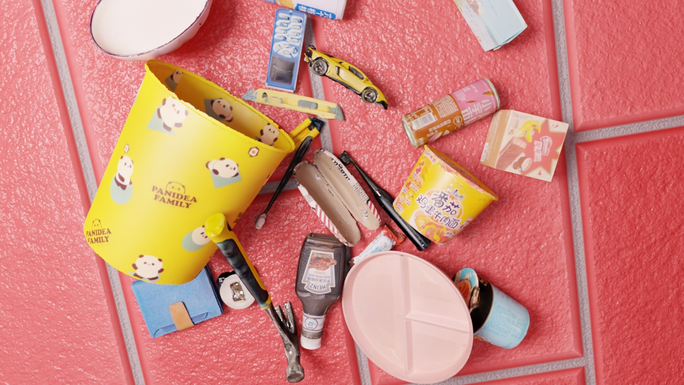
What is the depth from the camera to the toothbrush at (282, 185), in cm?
80.9
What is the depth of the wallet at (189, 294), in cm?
83.5
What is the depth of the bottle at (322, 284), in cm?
83.1
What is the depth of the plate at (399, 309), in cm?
79.0
